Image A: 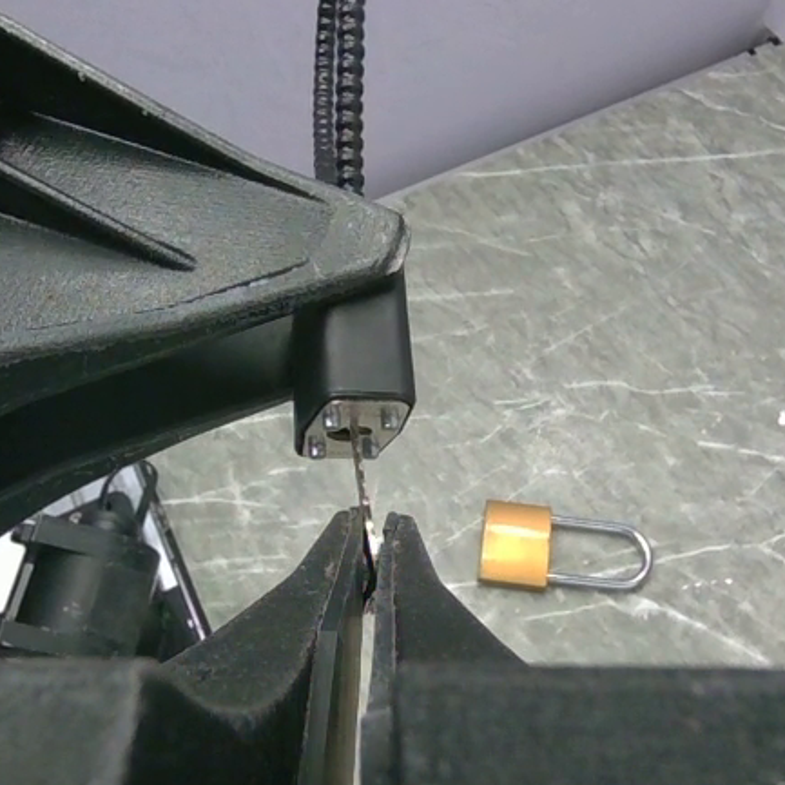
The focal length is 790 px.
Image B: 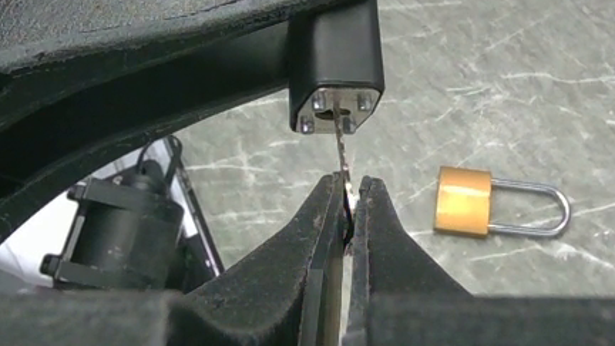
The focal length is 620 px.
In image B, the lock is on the right.
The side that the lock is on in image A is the right.
